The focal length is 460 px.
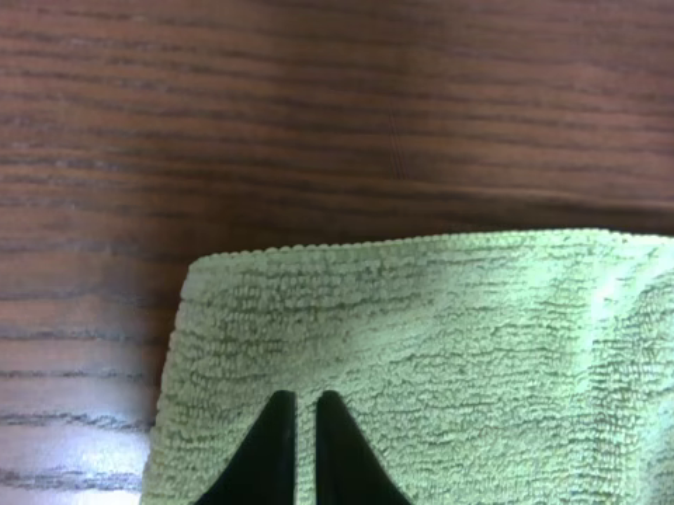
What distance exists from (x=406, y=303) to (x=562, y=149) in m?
0.07

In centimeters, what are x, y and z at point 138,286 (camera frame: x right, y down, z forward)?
(-5.1, 0.9, 11.4)

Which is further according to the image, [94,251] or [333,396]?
[94,251]

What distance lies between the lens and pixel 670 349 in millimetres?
147

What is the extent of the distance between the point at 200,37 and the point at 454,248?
88mm

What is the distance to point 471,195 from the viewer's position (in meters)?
0.14

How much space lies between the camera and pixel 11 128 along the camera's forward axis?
0.10 m

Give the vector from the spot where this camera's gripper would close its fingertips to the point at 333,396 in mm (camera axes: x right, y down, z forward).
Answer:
(7, -6, -5)

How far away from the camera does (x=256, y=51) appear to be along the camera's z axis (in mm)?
119

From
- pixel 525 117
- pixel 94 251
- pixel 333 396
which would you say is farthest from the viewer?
pixel 525 117

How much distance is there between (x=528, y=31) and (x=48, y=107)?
135 millimetres

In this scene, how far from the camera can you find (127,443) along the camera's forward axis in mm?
114

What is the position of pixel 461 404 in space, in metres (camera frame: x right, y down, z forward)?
(0.035, 0.043, 0.132)

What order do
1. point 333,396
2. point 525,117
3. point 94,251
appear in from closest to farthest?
point 333,396 → point 94,251 → point 525,117

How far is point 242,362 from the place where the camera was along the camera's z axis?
11.6cm

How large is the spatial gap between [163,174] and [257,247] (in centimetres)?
3.1

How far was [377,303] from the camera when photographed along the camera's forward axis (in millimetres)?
124

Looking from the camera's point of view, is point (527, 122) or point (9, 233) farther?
point (527, 122)

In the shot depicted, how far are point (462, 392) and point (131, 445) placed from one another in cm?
9.1

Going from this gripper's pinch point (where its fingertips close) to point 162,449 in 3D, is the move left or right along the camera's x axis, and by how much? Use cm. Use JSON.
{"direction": "left", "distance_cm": 3.6}

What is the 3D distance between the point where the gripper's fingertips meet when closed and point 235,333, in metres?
0.03

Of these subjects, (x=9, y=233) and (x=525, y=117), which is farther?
(x=525, y=117)

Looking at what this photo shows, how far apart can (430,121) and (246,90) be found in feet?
0.17

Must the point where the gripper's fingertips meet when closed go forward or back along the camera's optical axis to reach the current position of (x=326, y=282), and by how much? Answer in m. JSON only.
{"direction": "forward", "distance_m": 0.026}

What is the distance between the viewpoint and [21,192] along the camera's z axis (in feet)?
0.35

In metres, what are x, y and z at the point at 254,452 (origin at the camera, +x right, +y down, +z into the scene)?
(-0.012, 0.029, 0.066)

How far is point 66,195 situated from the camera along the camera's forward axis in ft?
0.36
